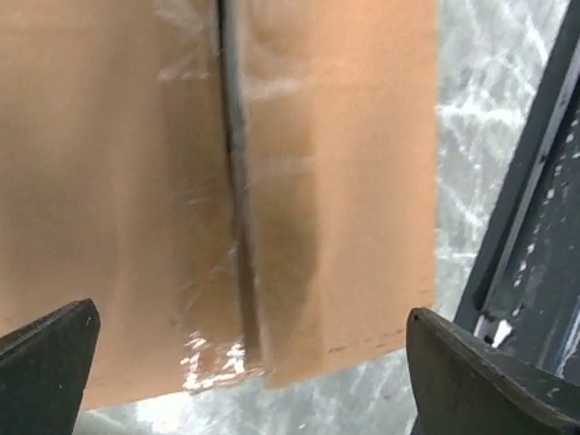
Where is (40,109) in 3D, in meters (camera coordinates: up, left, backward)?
(0.031, 0.071, -0.154)

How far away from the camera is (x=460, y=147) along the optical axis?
34.0 cm

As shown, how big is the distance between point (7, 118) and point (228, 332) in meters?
0.10

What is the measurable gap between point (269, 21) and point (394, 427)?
28.0cm

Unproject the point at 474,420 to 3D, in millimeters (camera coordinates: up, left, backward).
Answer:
(-37, -34, -97)

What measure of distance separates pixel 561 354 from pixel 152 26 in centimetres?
36.4

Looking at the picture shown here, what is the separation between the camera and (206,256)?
0.18 m

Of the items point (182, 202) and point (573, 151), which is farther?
point (573, 151)

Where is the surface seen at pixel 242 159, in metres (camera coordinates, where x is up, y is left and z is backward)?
(0.018, 0.015, -0.173)

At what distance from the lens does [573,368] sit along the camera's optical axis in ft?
1.30

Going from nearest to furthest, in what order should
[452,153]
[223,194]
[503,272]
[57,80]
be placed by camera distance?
1. [57,80]
2. [223,194]
3. [452,153]
4. [503,272]

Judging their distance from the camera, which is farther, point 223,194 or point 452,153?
point 452,153

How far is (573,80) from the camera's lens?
0.37 m

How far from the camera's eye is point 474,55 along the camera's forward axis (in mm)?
335

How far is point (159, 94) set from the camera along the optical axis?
0.545 feet

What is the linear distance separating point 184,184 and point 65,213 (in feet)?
0.12

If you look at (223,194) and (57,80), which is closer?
(57,80)

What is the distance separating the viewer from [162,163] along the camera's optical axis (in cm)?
16.9

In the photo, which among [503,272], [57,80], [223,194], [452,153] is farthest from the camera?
[503,272]

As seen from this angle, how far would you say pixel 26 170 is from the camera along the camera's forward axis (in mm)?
154

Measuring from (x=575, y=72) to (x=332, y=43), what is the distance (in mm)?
255

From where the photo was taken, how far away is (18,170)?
15.3 centimetres
